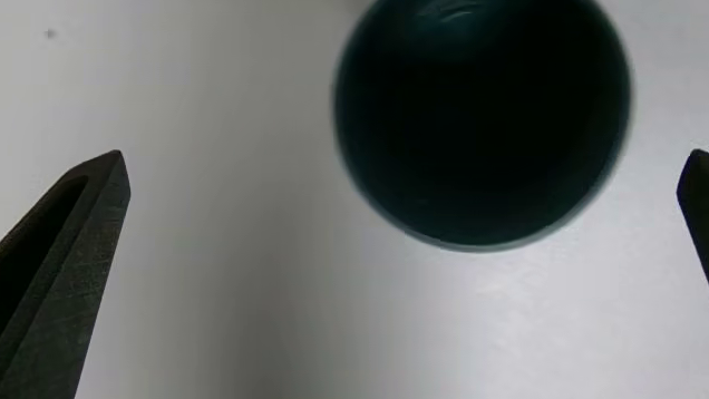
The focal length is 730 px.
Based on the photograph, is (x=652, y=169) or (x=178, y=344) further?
(x=178, y=344)

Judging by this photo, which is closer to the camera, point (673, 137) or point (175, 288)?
point (673, 137)

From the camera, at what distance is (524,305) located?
302 mm

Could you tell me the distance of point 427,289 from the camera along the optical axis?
0.306 meters

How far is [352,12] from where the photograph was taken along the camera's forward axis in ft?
0.929

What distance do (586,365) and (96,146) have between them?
8.93 inches

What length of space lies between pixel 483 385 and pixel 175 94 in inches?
7.05

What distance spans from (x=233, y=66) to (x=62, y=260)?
20.3 cm

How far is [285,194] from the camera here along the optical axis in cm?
30.3

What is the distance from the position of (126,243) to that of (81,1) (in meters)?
0.103

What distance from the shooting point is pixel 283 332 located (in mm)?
318

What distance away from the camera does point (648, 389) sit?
0.998 feet

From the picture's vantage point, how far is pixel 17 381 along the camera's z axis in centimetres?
8.4

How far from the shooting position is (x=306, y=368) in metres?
0.320

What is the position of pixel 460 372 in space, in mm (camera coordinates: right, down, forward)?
(46, 75, 312)

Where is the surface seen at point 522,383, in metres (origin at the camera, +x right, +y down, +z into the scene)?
(0.072, 0.079, 0.310)

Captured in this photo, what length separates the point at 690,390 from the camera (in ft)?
0.992

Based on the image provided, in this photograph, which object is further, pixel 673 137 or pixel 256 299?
pixel 256 299

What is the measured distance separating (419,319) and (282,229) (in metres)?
0.070

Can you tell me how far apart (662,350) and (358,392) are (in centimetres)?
12.9

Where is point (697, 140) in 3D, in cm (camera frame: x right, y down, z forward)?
(13.1, -2.2, 28.0)
